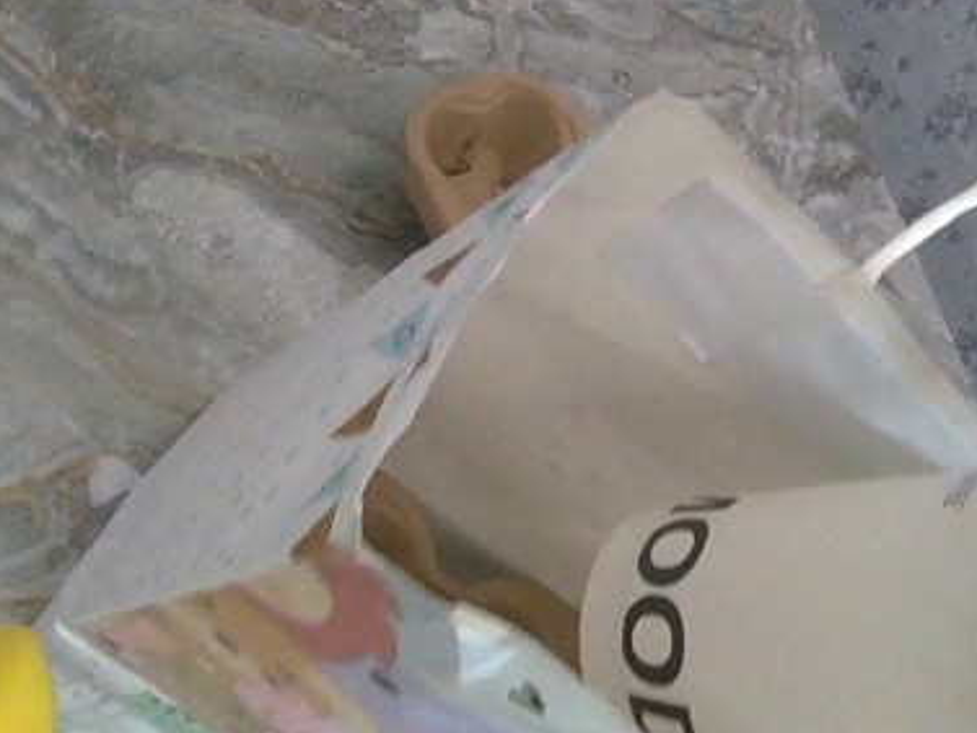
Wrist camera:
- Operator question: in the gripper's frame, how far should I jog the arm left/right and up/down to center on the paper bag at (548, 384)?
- Move 0.2 centimeters to the left and 8.1 centimeters down.
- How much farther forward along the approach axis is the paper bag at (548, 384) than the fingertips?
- 19.4 centimeters or so.
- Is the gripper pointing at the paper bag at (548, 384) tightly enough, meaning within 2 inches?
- No
